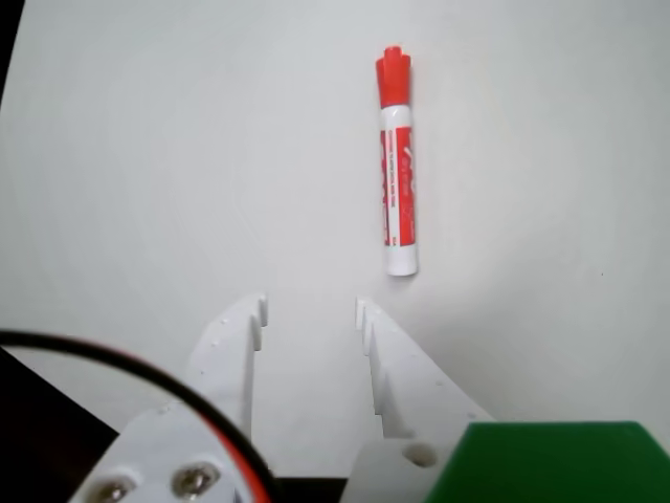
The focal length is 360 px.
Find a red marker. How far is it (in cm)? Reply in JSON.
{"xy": [398, 165], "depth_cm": 18.9}
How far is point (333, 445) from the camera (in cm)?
25.1
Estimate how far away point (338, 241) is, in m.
0.216
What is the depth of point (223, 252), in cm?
23.5
